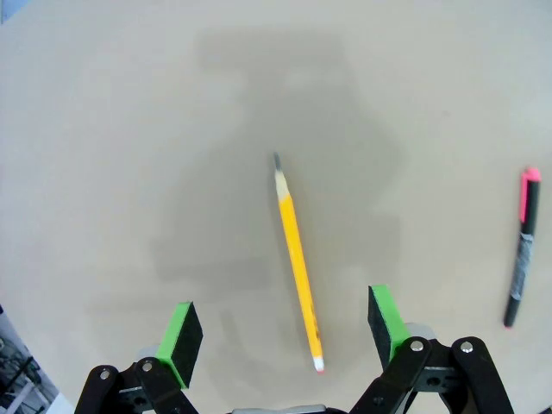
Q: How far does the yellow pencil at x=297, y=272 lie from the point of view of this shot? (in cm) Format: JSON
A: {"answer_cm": 18.5}
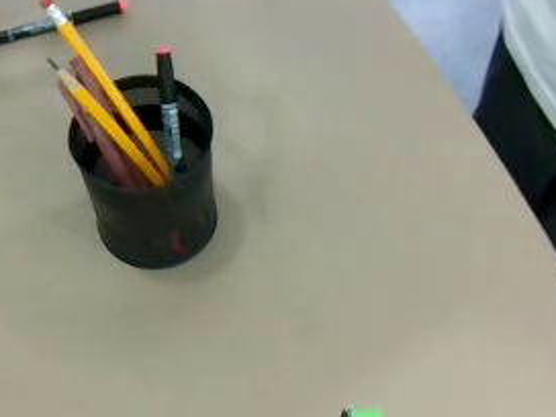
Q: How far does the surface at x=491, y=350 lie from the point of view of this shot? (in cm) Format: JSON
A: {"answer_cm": 46.0}
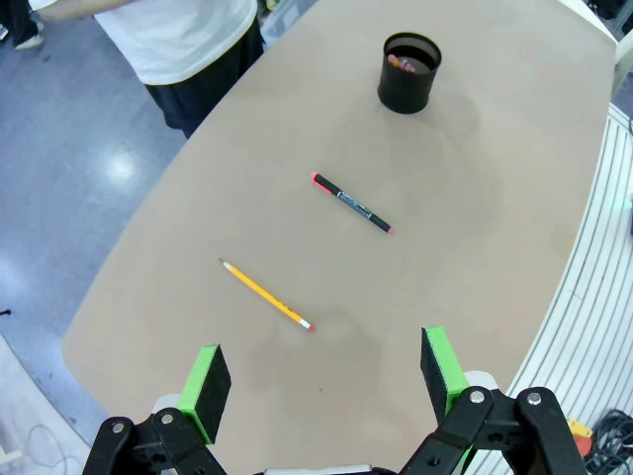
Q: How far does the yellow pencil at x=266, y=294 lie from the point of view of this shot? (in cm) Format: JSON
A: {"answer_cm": 46.9}
